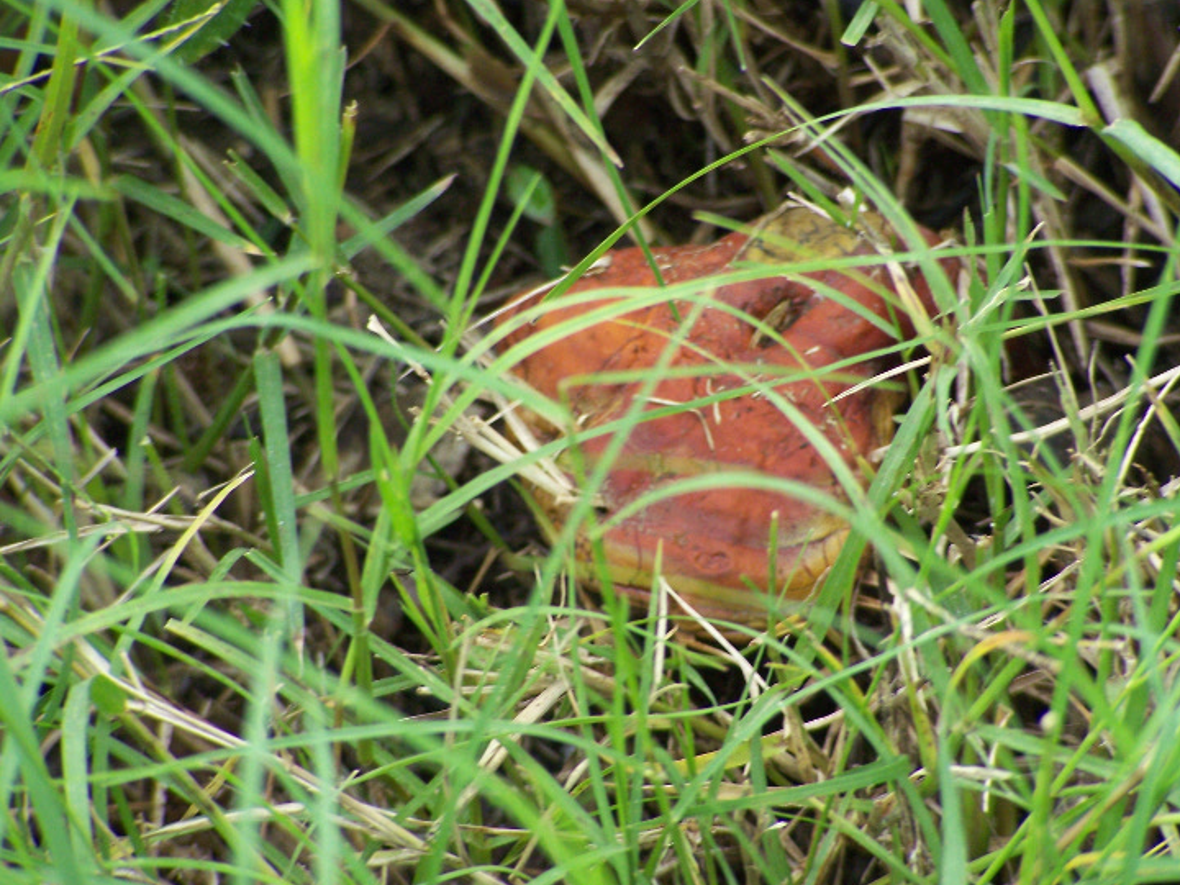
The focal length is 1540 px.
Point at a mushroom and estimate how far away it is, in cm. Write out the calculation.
Position in the image: (728, 400)
Opposite edges: (597, 584), (866, 217)
Apparent size = sqrt((866 - 597)^2 + (584 - 217)^2) = 455 px
Physical size ≈ 9.0 cm
Distance from the camera = focal length * physical size / apparent size = 1540 * 9.0 / 455 = 30.5 cm
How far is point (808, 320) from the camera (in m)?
0.32
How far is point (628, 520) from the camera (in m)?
0.30
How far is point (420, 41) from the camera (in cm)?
39.0
